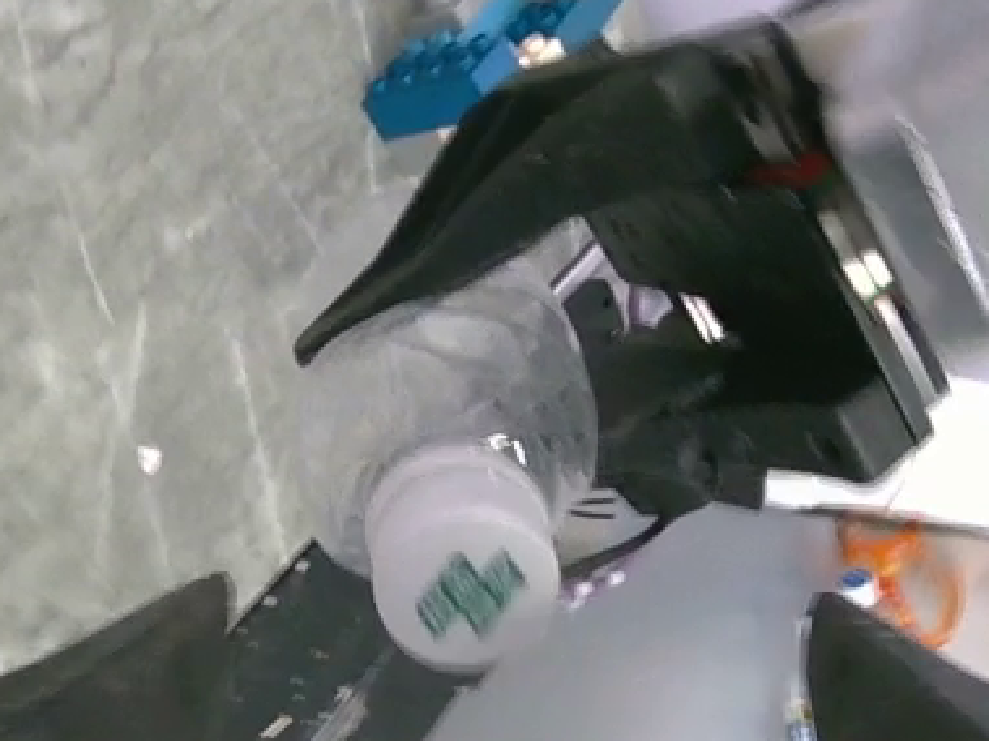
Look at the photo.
Comparing the white cap located at [465, 570] with the bottle located at [447, 413], the nearer to the camera is the white cap.
The direct distance between the white cap located at [465, 570] and the bottle located at [447, 413] works out to 0.038 m.
Side to side, the width of the white cap located at [465, 570] is about 0.028 m.
